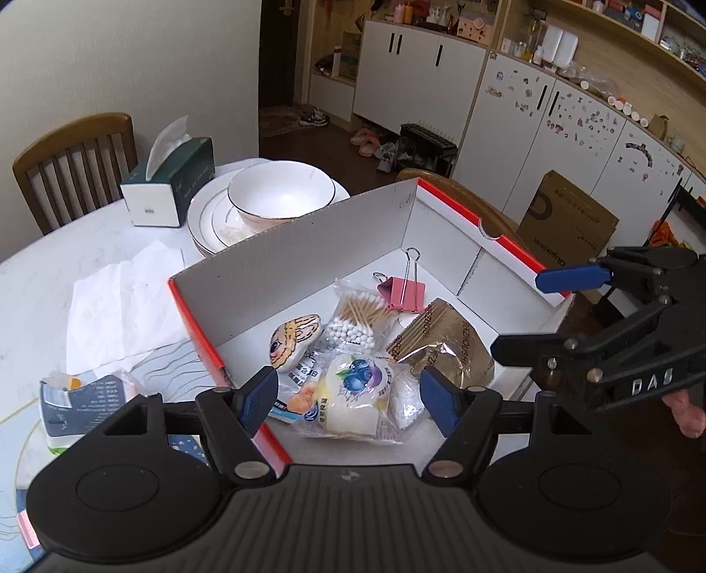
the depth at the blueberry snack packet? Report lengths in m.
0.226 m
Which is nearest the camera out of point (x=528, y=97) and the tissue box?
the tissue box
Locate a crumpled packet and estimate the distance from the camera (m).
(x=75, y=397), 0.175 m
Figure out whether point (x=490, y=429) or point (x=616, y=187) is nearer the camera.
point (x=490, y=429)
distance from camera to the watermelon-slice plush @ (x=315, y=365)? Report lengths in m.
no watermelon-slice plush in view
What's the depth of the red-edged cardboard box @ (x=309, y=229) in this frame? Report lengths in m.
0.290 m
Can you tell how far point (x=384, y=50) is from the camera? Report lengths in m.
1.802 m
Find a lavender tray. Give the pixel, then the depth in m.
not in the image
